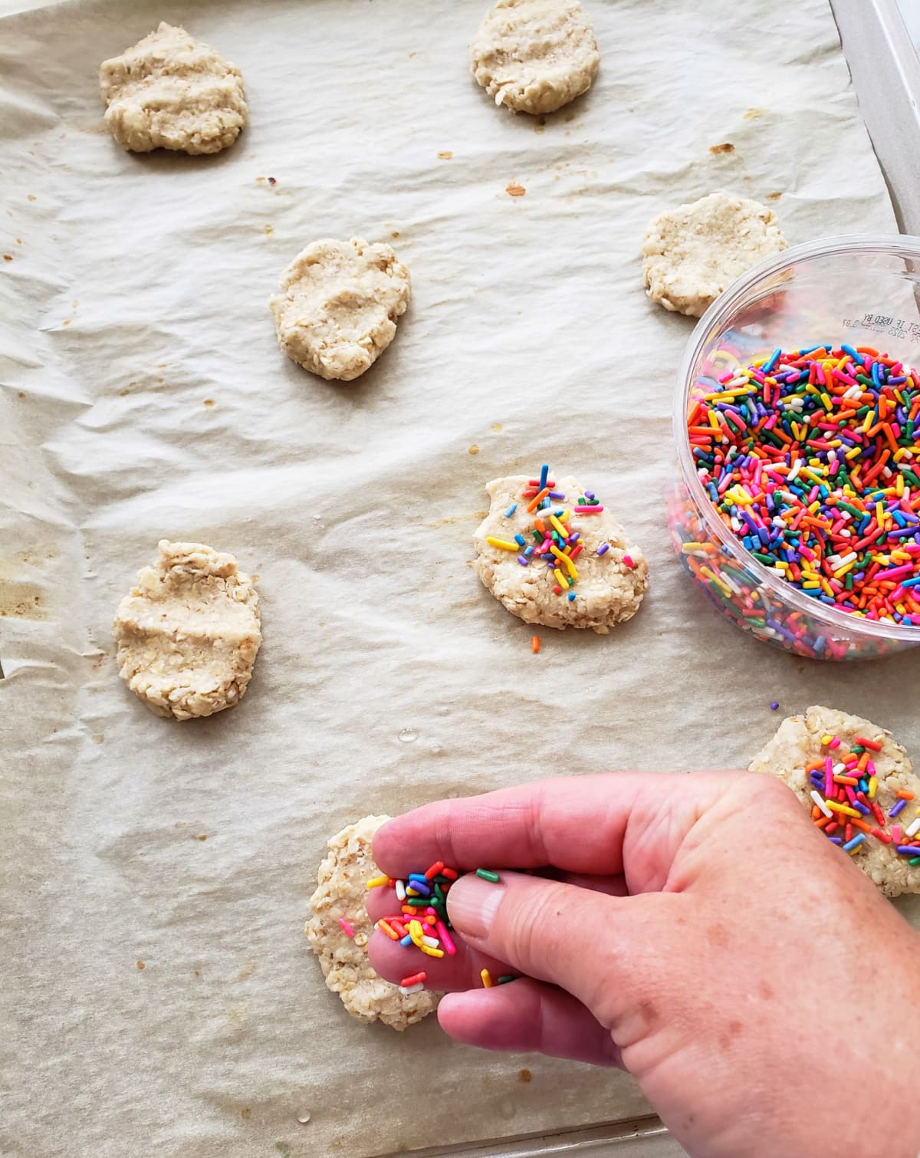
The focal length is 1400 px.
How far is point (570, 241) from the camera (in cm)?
51.4
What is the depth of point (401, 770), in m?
0.450
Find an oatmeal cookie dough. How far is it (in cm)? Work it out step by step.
Position in the image: (347, 949)
Endpoints: (333, 837), (377, 1021)
Apparent size = √((377 − 333)² + (1021 − 837)²) = 189 px
Actual size ≈ 5.8 cm
Depth = focal length × actual size ÷ apparent size = 1400 × 5.8 ÷ 189 = 43.0 cm
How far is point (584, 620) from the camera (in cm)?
46.0
